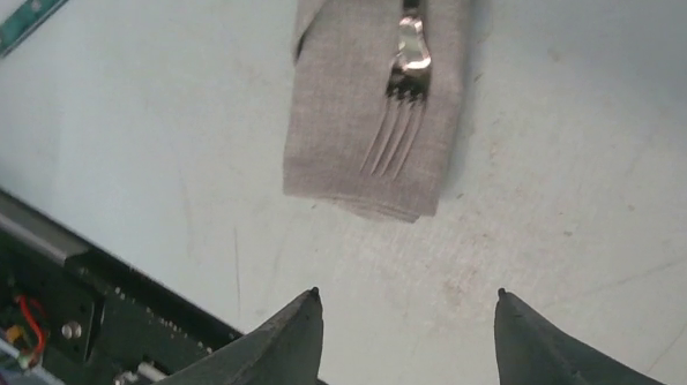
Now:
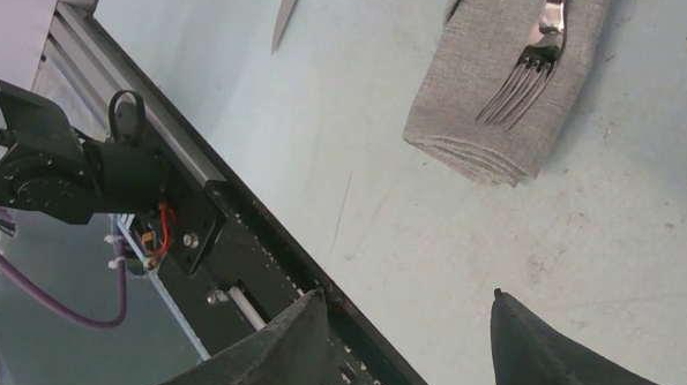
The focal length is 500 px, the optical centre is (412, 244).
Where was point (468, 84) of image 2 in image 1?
[339, 126]
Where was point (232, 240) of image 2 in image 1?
[121, 317]
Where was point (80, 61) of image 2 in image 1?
out of view
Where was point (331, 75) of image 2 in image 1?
[177, 123]
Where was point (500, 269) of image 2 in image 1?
[419, 298]
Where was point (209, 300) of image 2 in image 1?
[118, 383]
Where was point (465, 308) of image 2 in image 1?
[395, 339]
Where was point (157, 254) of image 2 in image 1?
[35, 351]
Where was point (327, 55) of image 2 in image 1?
[164, 101]
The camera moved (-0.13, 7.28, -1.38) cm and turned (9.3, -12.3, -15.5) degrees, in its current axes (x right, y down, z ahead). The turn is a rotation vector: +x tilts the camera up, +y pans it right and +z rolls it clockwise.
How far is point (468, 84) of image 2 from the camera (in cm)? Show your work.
In image 1: (339, 126)
Lens distortion: small
Without the rotation = (339, 126) rotated by (-9.3, 12.3, 15.5) degrees = (469, 208)
Disparity in y = 208 - 84 = 124 px
Pixels from centre = 208 - 244 = -36 px
Depth = (focal length * move down - pixels from centre * move ahead) / disparity = (500 * 7.28 - (-36) * (-1.38)) / 124 = (3640 - 49.68) / 124 = 3590.32 / 124 = 29.0 cm
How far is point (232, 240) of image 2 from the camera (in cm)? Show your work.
In image 1: (121, 317)
Lens distortion: small
Without the rotation = (121, 317) rotated by (-9.3, 12.3, 15.5) degrees = (226, 328)
Disparity in y = 328 - 240 = 88 px
Pixels from centre = 328 - 244 = 84 px
Depth = (focal length * move down - pixels from centre * move ahead) / disparity = (500 * 7.28 - 84 * (-1.38)) / 88 = (3640 - (-115.92)) / 88 = 3755.92 / 88 = 42.7 cm
